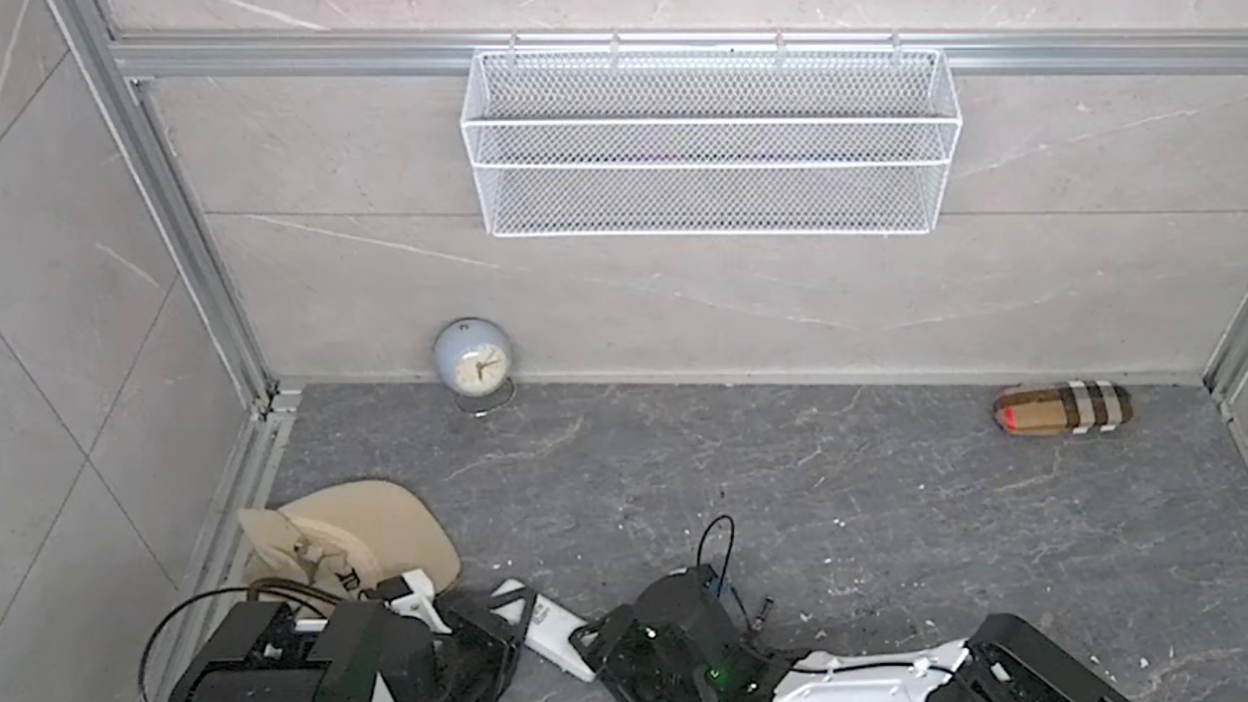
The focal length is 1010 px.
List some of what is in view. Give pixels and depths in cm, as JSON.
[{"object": "white wire mesh basket", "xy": [542, 160], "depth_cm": 95.3}, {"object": "small grey desk clock", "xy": [471, 357], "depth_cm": 116.1}]
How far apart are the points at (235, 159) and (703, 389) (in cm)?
56.0
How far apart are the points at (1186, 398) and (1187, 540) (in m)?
0.23
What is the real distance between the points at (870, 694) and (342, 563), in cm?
62.1
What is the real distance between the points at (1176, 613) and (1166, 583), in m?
0.04
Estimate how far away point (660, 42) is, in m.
0.92
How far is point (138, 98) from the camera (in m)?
0.96
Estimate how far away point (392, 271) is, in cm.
114.0
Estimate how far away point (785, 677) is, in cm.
75.0
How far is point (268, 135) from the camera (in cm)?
100.9
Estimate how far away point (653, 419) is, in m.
1.20
